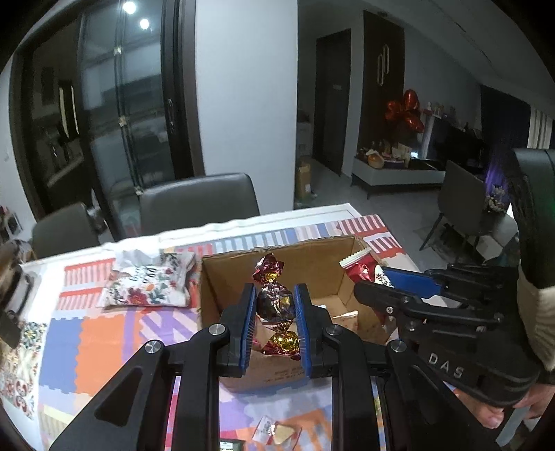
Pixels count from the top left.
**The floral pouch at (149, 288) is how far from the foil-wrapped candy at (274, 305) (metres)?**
Somewhere around 0.33 m.

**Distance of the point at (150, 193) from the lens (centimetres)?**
56 cm, roughly.

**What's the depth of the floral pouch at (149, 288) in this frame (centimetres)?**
The depth is 34 cm.

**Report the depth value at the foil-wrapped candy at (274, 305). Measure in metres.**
The camera is 0.11 m from the foil-wrapped candy at (274, 305).

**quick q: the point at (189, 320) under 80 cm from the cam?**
yes

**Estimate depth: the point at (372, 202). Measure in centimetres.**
Close to 221 cm.

